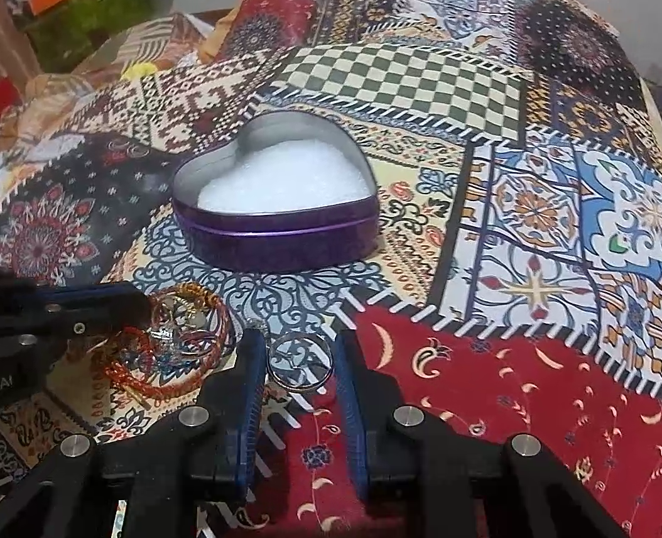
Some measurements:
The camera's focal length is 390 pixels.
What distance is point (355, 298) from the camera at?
approximately 16.6 cm

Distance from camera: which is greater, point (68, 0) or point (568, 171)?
point (68, 0)

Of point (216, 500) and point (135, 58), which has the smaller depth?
point (216, 500)

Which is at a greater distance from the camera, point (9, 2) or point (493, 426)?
point (9, 2)

